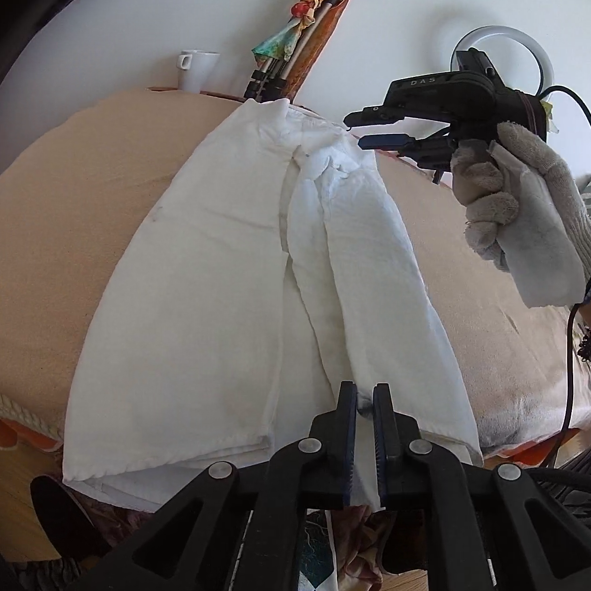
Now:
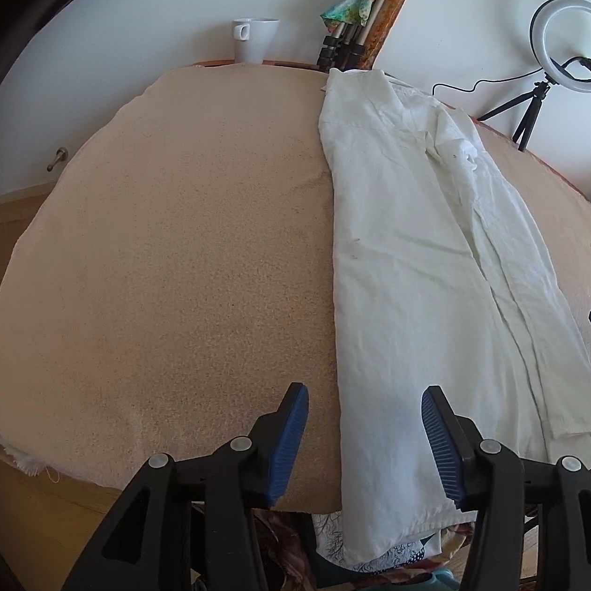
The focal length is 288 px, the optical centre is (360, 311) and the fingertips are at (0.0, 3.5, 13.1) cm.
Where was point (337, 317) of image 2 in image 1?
[118, 263]
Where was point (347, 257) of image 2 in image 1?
[149, 220]
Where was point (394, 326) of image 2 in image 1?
[159, 273]
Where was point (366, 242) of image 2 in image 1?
[169, 210]
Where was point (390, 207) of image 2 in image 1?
[212, 190]
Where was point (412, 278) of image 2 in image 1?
[199, 240]
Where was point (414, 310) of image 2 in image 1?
[186, 263]
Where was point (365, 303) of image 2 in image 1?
[142, 253]
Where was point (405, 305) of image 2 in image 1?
[180, 259]
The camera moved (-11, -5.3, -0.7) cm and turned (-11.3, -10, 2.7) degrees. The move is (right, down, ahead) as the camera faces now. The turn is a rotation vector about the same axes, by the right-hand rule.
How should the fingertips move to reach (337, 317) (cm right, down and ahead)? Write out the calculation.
Same point in image 1: (118, 263)
Lens distortion: too large to triangulate
Estimated depth: about 14.8 cm
Right of the camera = (x - centre x) * depth / focal length = (337 - 360) * 14.8 / 288 = -1.2 cm
Down from the camera = (y - centre y) * depth / focal length = (317 - 311) * 14.8 / 288 = 0.3 cm
Offset = (right, down, depth) - fingertips = (-1.2, 0.3, 14.8) - (0.0, 3.5, 13.1) = (-1.2, -3.2, 1.7) cm
Between the fingers? no
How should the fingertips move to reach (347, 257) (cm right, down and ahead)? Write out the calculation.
Same point in image 1: (149, 220)
Lens distortion: too large to triangulate
Estimated depth: about 16.2 cm
Right of the camera = (x - centre x) * depth / focal length = (347 - 360) * 16.2 / 288 = -0.7 cm
Down from the camera = (y - centre y) * depth / focal length = (257 - 311) * 16.2 / 288 = -3.0 cm
Offset = (right, down, depth) - fingertips = (-0.7, -3.0, 16.2) - (0.0, 3.5, 13.1) = (-0.7, -6.5, 3.1) cm
Between the fingers? no
